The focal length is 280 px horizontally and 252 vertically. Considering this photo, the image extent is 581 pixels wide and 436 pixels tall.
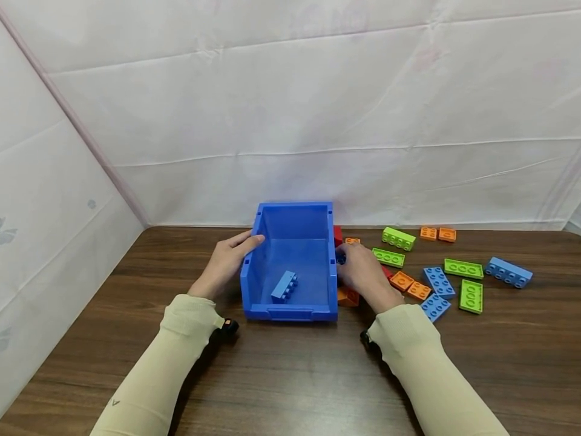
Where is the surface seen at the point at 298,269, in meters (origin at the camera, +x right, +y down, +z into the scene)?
(0.016, 0.117, 0.584)

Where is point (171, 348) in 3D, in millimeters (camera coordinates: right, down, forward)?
(-160, 194, 382)

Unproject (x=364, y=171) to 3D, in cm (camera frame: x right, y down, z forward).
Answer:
(14.9, -10.3, 57.4)

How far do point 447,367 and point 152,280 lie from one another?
0.544 metres

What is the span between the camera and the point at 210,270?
17.94 inches

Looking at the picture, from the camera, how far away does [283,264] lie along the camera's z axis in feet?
1.952

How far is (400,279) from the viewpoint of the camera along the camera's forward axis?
1.763 ft

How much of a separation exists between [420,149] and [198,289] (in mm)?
476

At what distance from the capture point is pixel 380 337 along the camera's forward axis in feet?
1.299

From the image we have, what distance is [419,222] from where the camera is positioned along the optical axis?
2.126 ft

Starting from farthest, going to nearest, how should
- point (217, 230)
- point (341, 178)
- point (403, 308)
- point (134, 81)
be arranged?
point (217, 230)
point (341, 178)
point (134, 81)
point (403, 308)

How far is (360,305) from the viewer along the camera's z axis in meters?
0.510

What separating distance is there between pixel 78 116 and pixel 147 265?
346 millimetres

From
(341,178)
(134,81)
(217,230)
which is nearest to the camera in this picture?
(134,81)

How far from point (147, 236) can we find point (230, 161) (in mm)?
324

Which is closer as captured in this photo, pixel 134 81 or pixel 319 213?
pixel 134 81

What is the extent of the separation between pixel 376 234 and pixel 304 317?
29.7 cm

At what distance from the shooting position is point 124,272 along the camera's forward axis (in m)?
0.620

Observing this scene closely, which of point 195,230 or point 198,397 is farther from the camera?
point 195,230

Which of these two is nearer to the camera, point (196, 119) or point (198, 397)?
point (198, 397)

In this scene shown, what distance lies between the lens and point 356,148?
0.543 m

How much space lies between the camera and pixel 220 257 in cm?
47.5

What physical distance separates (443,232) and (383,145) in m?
0.264
